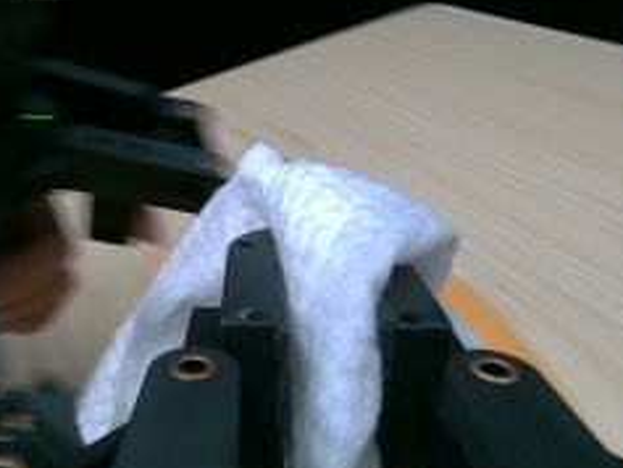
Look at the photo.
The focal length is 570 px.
Question: Report the depth value at the surface at <95, 148>. [millimeters] Number only.
Answer: 158

Question: Report the point-to-point distance between the white wipe at pixel <327, 274> and the surface at <474, 166>. [millimeters] Number only.
Answer: 324

Question: Report the depth value at the white wipe at pixel <327, 274>. [millimeters] Number only.
Answer: 86

Question: Assess if the surface at <608, 421> is at a larger distance from the camera than the surface at <230, 458>. Yes or no?
Answer: yes

Question: How far back from the lens is the surface at <298, 240> in millimeters? Number only.
Answer: 91

Question: What is the distance between the camera and the surface at <474, 166> in millimeters? Number only.
Answer: 389

